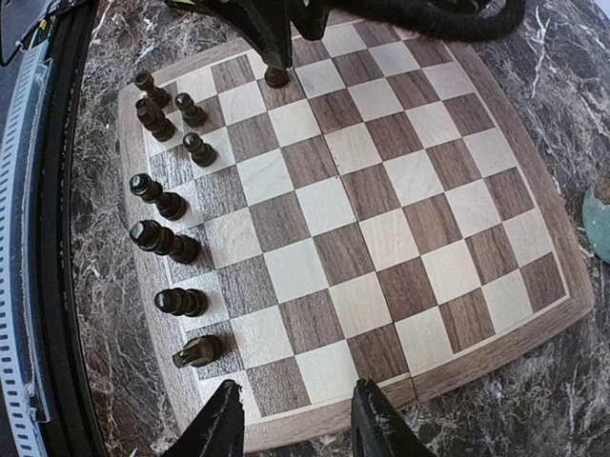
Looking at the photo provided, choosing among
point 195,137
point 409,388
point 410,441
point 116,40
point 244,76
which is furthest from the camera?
point 116,40

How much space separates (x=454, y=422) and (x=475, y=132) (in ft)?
0.64

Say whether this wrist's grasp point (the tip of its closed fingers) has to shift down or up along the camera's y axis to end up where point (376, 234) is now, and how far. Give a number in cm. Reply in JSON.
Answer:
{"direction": "up", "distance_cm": 4.9}

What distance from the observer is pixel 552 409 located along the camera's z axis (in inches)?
6.56

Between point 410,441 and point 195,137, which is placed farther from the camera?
point 195,137

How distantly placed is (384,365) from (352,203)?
0.10m

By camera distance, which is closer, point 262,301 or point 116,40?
point 262,301

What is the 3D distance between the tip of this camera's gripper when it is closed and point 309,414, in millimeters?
88

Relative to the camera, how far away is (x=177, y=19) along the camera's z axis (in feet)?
0.92

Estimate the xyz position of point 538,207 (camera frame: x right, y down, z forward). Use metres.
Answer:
(0.159, -0.015, 0.174)

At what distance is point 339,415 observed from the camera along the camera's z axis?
6.39 inches

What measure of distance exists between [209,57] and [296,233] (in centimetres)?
16.1

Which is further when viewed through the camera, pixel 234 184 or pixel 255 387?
pixel 234 184

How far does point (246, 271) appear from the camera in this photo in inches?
7.37

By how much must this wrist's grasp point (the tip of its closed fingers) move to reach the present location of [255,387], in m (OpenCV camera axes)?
(-0.023, 0.038, 0.077)

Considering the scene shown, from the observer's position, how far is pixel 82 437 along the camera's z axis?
0.19m

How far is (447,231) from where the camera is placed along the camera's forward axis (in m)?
0.18

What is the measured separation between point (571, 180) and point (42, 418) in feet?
1.63

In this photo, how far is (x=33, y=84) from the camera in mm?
282

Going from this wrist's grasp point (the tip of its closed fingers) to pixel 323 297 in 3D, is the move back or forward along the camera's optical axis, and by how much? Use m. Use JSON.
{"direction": "forward", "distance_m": 0.086}

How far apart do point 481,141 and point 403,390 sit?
0.17 metres

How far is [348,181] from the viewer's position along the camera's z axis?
0.635 feet

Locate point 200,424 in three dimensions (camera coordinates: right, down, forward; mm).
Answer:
(-23, 47, 67)

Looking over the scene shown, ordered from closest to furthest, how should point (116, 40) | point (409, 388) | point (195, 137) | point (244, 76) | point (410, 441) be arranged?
point (410, 441) → point (409, 388) → point (195, 137) → point (244, 76) → point (116, 40)

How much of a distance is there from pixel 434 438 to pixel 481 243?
133mm

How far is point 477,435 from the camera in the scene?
0.17 m

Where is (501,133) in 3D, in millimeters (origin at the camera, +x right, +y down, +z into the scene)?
(141, -66, 188)
